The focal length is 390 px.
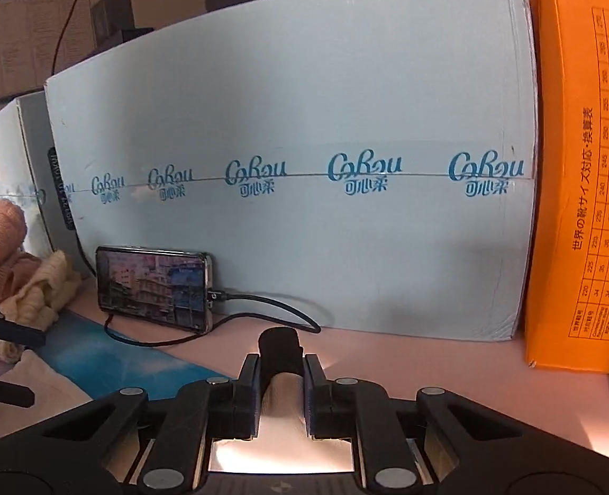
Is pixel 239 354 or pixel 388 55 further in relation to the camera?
pixel 239 354

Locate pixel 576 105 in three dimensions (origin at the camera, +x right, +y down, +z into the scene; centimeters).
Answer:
(16.7, -8.8, 18.8)

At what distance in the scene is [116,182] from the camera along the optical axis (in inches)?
14.17

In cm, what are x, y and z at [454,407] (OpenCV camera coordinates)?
(3.5, 3.6, 8.0)

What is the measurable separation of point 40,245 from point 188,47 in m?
0.375

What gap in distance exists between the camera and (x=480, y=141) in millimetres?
241

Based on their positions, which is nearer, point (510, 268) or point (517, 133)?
point (517, 133)

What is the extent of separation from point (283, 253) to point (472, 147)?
16.9cm

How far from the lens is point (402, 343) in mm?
312

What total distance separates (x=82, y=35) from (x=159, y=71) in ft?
8.567

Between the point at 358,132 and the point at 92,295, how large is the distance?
0.377m

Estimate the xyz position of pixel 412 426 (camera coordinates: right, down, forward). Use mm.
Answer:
(25, 41, 82)

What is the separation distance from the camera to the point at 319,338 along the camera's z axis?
1.087 ft

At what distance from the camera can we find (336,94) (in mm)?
261

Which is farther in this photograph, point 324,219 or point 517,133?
point 324,219

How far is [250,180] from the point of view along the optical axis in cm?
30.8

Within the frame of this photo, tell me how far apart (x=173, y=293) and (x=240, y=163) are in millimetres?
139

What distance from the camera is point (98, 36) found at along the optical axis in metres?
0.399

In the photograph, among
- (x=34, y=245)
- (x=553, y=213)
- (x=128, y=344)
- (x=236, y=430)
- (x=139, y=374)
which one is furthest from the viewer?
(x=34, y=245)

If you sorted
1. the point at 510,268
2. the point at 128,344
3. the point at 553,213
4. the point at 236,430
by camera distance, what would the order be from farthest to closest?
1. the point at 128,344
2. the point at 510,268
3. the point at 553,213
4. the point at 236,430

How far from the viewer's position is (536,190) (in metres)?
0.241

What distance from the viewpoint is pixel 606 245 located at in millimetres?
207

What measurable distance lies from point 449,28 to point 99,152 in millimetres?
334
